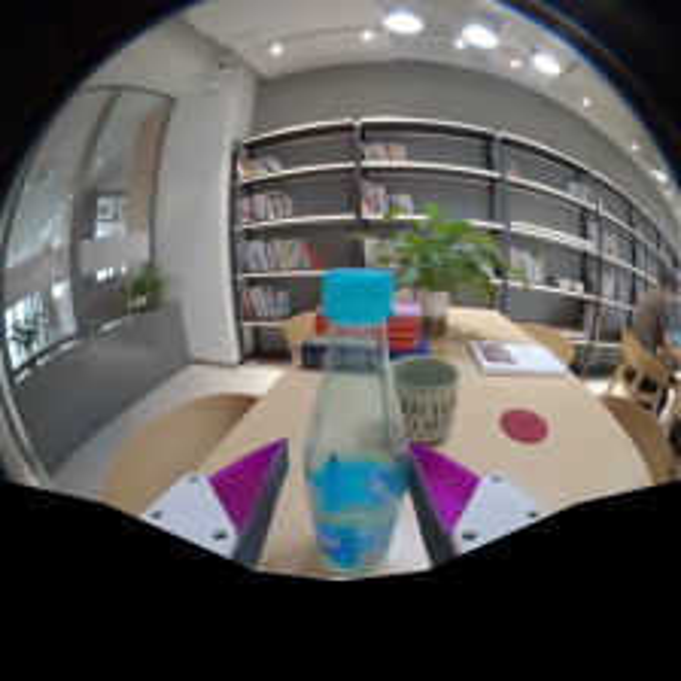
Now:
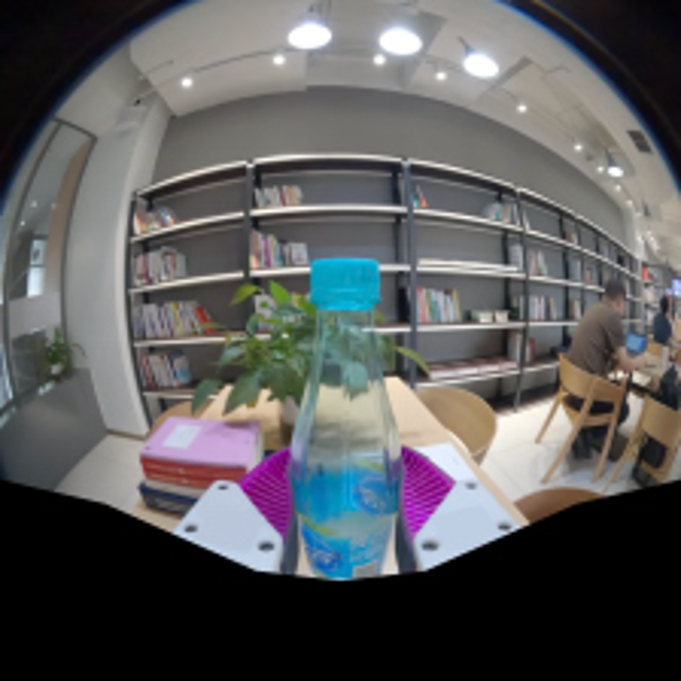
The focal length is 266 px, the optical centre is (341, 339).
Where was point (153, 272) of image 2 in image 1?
[260, 211]
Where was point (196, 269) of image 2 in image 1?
[305, 210]
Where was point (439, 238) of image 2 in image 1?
[528, 205]
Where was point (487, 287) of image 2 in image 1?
[568, 257]
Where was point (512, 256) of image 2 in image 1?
[589, 233]
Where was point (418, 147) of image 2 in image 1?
[506, 121]
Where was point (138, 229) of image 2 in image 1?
[242, 174]
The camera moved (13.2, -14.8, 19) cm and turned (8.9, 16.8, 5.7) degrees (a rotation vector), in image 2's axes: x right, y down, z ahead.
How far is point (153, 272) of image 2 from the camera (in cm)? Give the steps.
In image 1: (260, 211)
Lens distortion: too large to triangulate
Depth by eye ≈ 161.2 cm
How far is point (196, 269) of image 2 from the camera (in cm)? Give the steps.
In image 1: (305, 210)
Lens distortion: too large to triangulate
Depth by eye ≈ 182.3 cm
